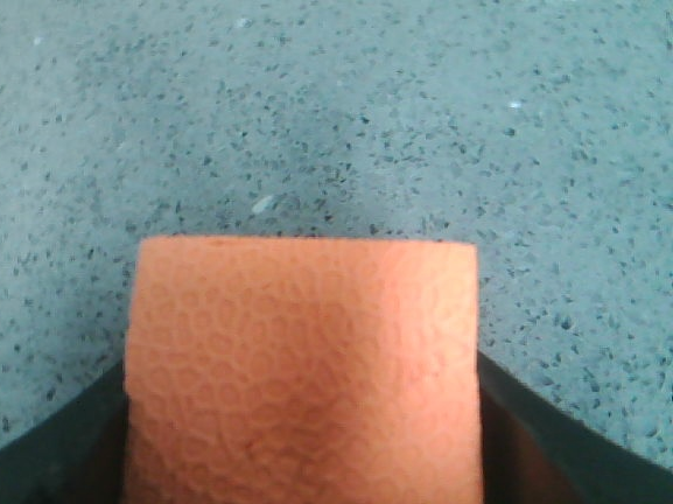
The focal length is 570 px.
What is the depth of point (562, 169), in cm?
16.0
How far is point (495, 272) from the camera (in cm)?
15.5
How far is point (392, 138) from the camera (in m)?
0.168
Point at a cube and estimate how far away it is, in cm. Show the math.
Location: (300, 398)
Edge pixels: (128, 398), (479, 398)
Size in the image = 479 - 128 = 351 px
Physical size ≈ 5.6 cm
Depth = focal length × physical size / size in the image = 570 × 5.6 / 351 = 9.1 cm
